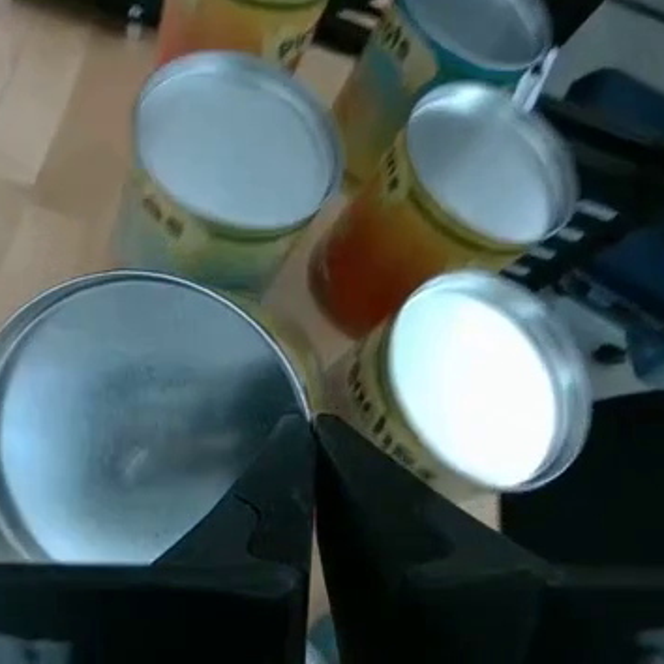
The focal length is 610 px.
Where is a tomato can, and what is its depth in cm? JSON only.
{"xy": [235, 177], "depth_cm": 18.8}
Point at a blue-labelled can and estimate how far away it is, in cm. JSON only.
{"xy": [456, 34], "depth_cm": 24.4}
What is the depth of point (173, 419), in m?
0.12
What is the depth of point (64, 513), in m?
0.12
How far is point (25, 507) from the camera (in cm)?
12.2
